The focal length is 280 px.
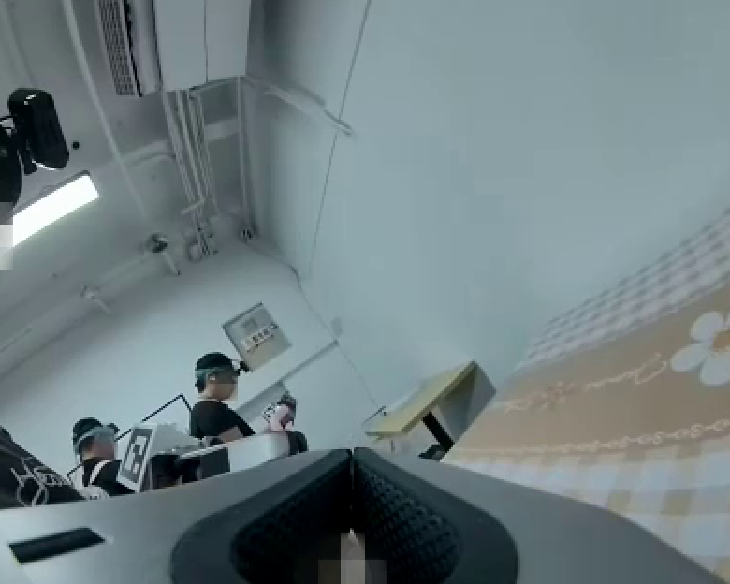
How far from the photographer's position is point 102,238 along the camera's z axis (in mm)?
1794

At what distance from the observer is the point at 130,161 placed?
60.81 inches

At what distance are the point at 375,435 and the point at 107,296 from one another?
2637mm

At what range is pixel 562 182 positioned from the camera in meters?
0.728

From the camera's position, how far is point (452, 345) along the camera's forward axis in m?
1.517

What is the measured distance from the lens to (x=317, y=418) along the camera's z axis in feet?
7.450

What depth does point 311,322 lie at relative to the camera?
262.2cm

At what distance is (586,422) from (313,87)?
1.682 metres

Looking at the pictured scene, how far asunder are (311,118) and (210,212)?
1416 millimetres

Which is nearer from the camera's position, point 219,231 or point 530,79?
point 530,79

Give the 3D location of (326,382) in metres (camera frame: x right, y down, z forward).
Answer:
(-0.340, 0.809, 2.418)

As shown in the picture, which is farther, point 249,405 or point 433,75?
point 249,405

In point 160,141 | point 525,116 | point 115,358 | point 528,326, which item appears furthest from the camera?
point 115,358

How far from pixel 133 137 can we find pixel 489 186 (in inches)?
88.36

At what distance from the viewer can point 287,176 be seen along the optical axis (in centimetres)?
192.1

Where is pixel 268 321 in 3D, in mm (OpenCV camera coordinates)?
(-889, 263, 2508)

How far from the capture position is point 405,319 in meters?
1.718

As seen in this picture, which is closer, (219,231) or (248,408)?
(248,408)

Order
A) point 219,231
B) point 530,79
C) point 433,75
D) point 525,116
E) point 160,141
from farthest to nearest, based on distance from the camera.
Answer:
point 219,231
point 160,141
point 433,75
point 525,116
point 530,79

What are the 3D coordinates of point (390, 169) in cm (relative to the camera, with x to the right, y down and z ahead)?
(11.6, -55.5, 123.3)

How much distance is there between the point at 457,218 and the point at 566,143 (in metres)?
0.493

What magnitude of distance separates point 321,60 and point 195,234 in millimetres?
1878

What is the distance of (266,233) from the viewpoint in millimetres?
2730
